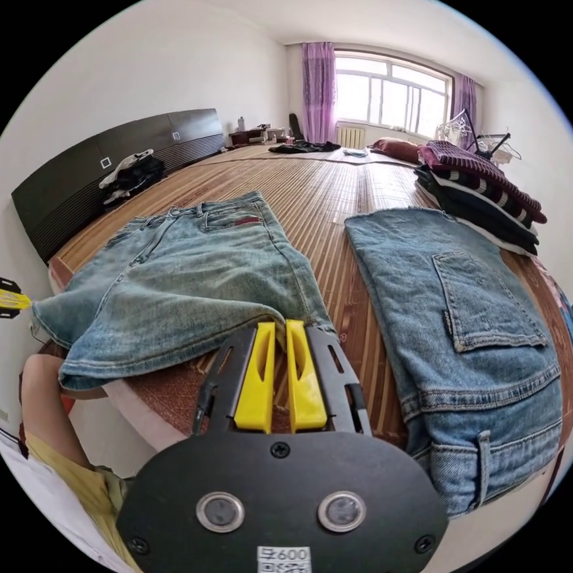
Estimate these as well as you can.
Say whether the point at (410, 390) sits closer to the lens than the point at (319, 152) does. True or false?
true
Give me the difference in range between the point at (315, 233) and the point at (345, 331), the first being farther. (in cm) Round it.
Close to 23 cm.
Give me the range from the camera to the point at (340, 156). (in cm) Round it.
Roughly 157 cm.
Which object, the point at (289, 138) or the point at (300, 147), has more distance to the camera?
It would be the point at (289, 138).
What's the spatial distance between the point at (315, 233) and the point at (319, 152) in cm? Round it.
It's about 179 cm.
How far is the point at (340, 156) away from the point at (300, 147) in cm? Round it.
Best guess: 53 cm.
